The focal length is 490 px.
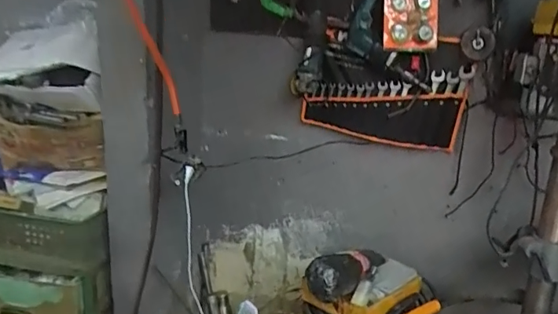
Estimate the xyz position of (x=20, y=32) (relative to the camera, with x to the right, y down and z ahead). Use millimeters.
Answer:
(-979, -474, 1920)

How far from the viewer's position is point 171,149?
4.337ft

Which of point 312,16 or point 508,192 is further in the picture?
point 508,192

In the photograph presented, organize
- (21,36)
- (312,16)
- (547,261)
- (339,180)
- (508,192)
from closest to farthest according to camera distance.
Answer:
(547,261)
(312,16)
(508,192)
(339,180)
(21,36)

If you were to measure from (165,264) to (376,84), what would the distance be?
881mm

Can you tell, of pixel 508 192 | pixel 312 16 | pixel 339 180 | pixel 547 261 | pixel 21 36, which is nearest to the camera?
pixel 547 261

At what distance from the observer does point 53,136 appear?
1.613m

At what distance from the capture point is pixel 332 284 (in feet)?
4.185

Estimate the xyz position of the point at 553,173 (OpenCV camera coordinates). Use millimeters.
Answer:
(672, 40, 1173)

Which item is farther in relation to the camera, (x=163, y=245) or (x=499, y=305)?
(x=163, y=245)

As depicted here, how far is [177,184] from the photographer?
1.357 metres

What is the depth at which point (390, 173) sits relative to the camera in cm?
164.9

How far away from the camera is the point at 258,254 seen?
1.822 meters

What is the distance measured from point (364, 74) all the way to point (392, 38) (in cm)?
15.4

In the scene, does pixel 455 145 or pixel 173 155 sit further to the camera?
pixel 455 145

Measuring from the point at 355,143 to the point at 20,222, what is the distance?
1.074 m

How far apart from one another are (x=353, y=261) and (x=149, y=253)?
669 mm

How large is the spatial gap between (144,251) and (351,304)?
2.332ft

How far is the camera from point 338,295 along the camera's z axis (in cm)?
132.2

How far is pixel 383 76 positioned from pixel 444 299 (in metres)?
0.798

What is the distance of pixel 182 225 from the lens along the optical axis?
5.068 feet

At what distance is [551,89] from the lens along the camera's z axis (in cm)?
115.4

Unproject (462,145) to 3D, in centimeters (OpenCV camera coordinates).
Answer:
(56.9, -3.5, 150.0)
